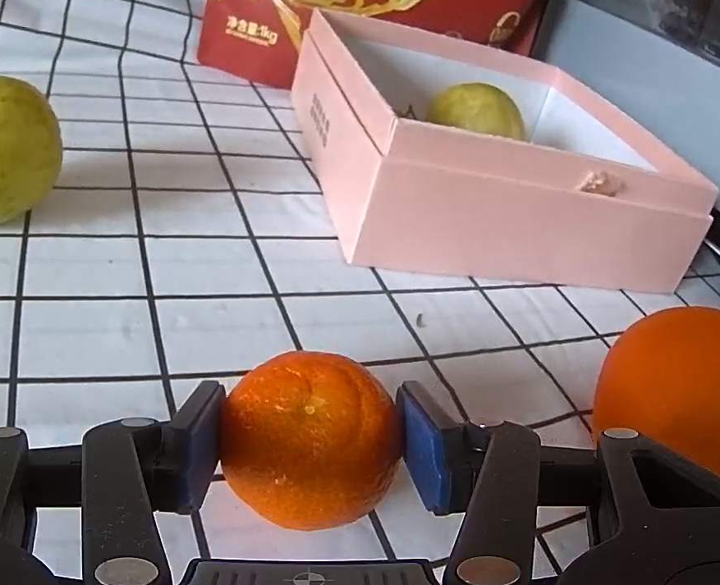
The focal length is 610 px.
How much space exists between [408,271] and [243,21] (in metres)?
0.251

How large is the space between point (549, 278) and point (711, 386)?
139 mm

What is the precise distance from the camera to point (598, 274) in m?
0.301

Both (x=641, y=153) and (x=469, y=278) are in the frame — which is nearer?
(x=469, y=278)

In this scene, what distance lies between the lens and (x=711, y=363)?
0.533 ft

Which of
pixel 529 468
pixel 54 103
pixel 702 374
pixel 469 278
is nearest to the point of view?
pixel 529 468

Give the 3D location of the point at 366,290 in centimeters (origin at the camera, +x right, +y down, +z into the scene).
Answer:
(0.3, -0.1, 25.2)

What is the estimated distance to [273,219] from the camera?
0.908ft

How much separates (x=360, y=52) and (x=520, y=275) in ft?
0.663

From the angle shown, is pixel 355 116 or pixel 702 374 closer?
pixel 702 374

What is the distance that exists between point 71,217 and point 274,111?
0.186 metres

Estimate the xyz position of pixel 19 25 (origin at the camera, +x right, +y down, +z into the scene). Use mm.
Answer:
(-224, -175, 334)

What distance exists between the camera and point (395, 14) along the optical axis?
0.394 meters

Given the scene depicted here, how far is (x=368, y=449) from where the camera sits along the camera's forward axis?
13.1 centimetres

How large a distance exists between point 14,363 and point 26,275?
46mm

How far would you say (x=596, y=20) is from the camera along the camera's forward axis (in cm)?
43.2

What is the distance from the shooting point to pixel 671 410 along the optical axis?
162 millimetres

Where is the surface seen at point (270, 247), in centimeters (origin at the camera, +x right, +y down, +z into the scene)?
(-3.8, -1.9, 25.8)

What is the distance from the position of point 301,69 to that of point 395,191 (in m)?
0.175

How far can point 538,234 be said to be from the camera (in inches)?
10.74

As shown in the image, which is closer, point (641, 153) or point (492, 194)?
point (492, 194)

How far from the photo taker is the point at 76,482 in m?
0.086

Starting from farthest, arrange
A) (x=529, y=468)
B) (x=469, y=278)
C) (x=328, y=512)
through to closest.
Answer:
(x=469, y=278) → (x=328, y=512) → (x=529, y=468)
